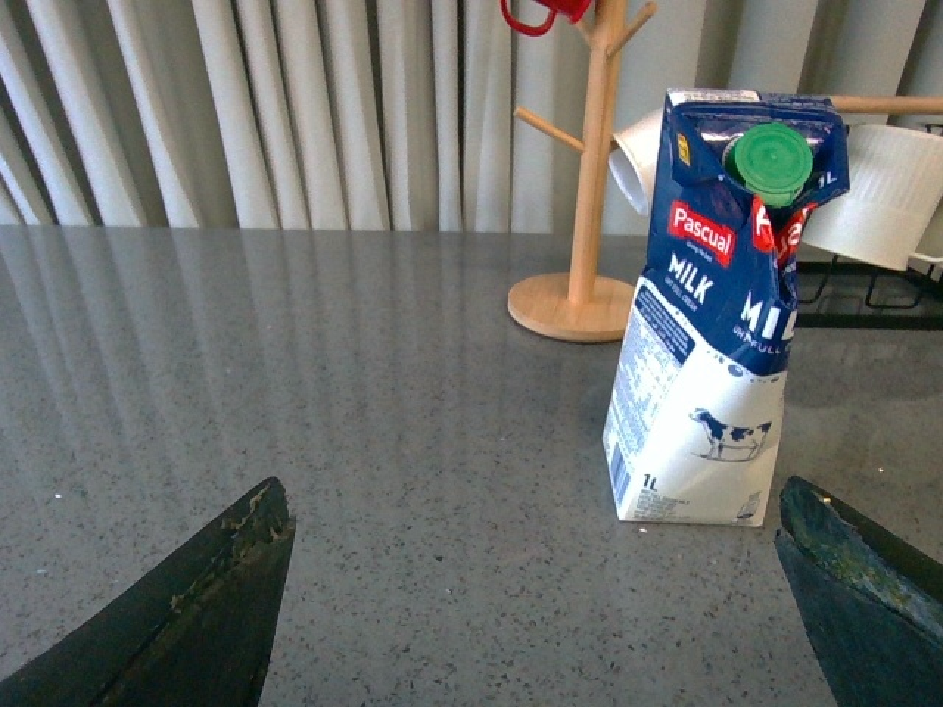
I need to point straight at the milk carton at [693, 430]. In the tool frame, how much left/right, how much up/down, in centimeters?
Move 8.8 centimeters right and 8.4 centimeters down.
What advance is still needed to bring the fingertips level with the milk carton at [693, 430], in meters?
Close to 0.129 meters.
